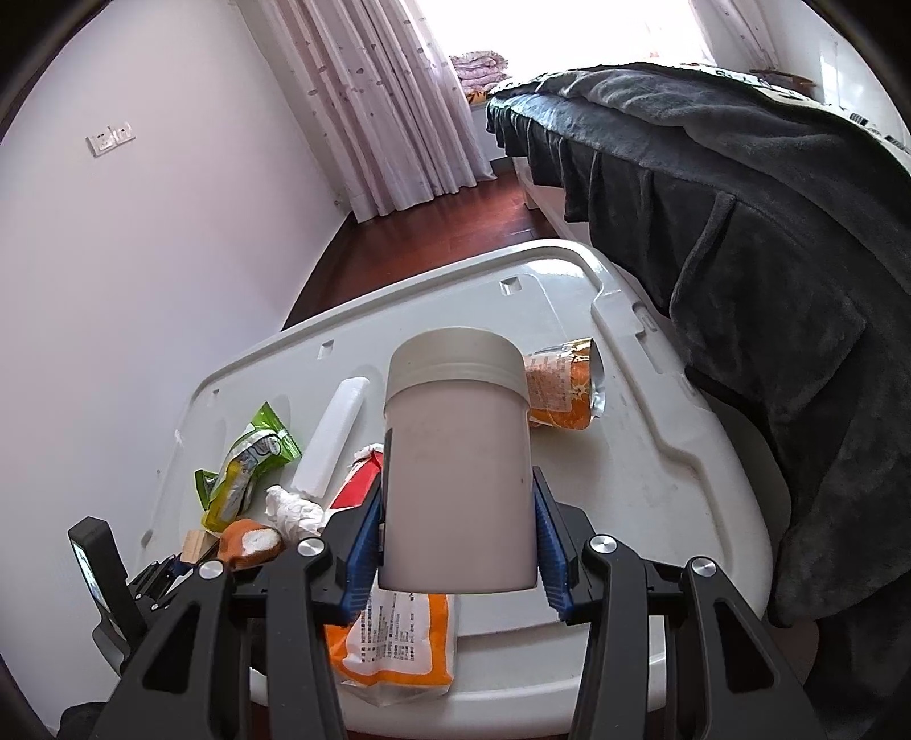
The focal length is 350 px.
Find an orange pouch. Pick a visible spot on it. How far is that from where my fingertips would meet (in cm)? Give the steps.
Where the fingertips would meet: pixel (462, 492), depth ≈ 12.9 cm
Orange pouch: pixel (561, 387), depth ≈ 19.1 cm
Forward = object depth - fingertip depth = 19.1 - 12.9 = 6.2 cm
Right of the fingertips ≈ 5.6 cm
Down from the fingertips ≈ -4.1 cm
Total distance = √(forward² + right² + down²) = √(6.2² + 5.6² + (-4.1)²) = 9.3 cm
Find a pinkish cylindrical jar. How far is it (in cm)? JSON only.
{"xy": [458, 472], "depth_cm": 8.6}
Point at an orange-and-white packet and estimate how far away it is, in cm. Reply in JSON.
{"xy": [398, 643], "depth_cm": 14.8}
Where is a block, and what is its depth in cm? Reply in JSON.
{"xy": [196, 546], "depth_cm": 22.5}
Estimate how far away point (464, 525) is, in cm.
8.0
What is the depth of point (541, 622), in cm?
15.7
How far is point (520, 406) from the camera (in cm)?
10.3
